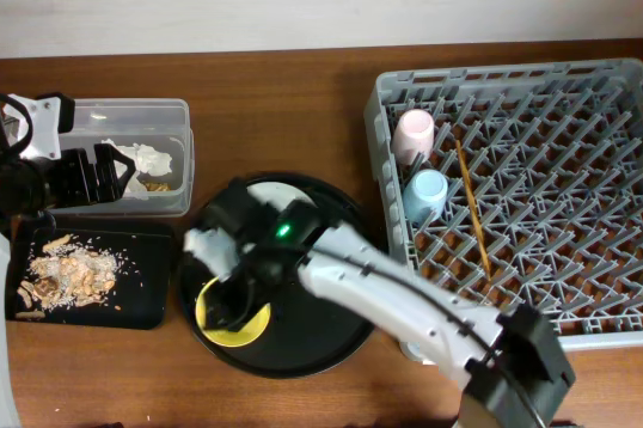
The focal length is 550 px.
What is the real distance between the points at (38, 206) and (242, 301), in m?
0.257
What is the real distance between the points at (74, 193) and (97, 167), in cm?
3.8
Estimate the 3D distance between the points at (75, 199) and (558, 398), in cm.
51.7
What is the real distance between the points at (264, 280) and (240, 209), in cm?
10.0
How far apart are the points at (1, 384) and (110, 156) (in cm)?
27.9
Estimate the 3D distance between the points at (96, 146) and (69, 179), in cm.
4.8
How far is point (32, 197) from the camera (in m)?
0.567
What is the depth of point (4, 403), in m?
0.417
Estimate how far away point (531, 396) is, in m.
0.456
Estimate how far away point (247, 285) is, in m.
0.648
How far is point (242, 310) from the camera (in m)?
0.660
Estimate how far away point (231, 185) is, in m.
0.601
